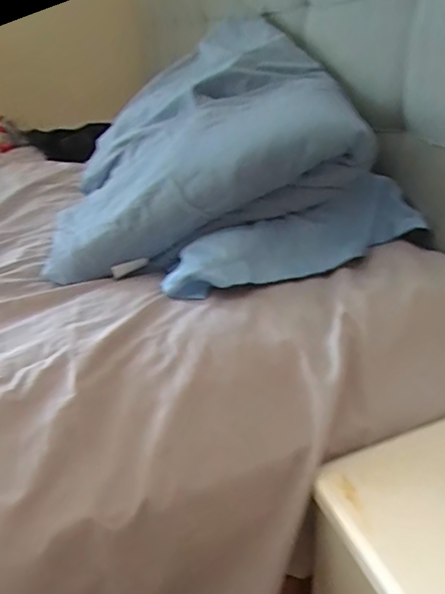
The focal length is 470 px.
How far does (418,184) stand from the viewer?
66.0 centimetres

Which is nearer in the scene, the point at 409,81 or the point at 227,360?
the point at 227,360

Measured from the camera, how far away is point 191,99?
792 millimetres

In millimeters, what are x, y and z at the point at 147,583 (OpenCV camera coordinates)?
(-72, 275, 450)

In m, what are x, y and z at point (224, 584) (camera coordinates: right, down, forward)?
(0.002, 0.287, 0.468)

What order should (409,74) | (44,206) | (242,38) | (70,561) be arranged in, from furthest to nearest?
1. (44,206)
2. (242,38)
3. (409,74)
4. (70,561)

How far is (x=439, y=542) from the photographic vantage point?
393 mm

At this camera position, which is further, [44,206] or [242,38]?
[44,206]

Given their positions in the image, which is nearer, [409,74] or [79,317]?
[79,317]

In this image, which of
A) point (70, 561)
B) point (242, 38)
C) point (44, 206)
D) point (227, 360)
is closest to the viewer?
point (70, 561)

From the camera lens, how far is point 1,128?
162.1cm

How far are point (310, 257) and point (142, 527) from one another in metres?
0.39

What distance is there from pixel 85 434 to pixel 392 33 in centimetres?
65.2

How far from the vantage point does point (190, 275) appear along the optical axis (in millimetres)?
596

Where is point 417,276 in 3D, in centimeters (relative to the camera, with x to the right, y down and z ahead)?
(24.6, -2.6, 59.0)

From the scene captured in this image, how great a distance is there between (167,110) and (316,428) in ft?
2.09

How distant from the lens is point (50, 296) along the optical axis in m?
0.65

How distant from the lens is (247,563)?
46.7 cm

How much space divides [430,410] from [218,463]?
24.5cm

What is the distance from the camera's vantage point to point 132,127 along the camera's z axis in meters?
0.89

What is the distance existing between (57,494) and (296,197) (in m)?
0.46

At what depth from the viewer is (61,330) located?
56.2 centimetres

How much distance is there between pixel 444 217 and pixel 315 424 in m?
0.37
